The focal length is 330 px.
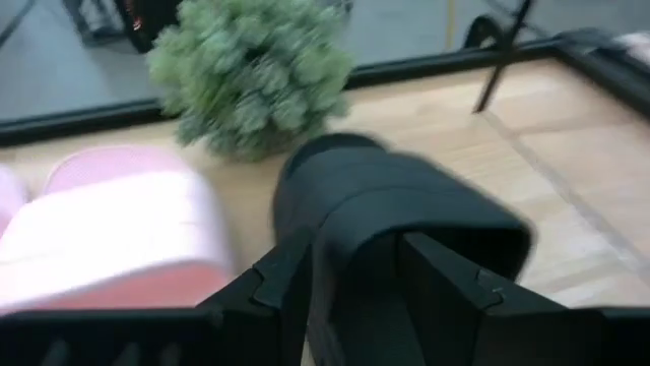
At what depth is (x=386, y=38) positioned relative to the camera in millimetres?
2352

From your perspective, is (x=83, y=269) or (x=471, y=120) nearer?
(x=83, y=269)

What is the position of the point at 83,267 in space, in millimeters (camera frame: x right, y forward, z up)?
(-95, 126, -32)

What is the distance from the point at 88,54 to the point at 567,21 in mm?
3378

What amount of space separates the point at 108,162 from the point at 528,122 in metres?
0.372

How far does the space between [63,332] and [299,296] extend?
49mm

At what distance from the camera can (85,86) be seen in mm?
1926

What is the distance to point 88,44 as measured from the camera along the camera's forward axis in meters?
2.240

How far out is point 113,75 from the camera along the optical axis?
78.86 inches

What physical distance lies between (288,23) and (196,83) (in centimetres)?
6.8

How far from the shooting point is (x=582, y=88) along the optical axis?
381mm

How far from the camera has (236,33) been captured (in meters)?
0.201

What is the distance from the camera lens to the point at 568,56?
40.8cm

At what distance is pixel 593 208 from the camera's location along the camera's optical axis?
0.265 m

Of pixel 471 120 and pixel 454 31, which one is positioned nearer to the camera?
pixel 471 120

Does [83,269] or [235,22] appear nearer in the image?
[83,269]

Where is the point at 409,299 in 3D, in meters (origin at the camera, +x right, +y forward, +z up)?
(0.024, 0.094, -0.032)

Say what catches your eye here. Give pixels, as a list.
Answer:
- wide strap (407,220)
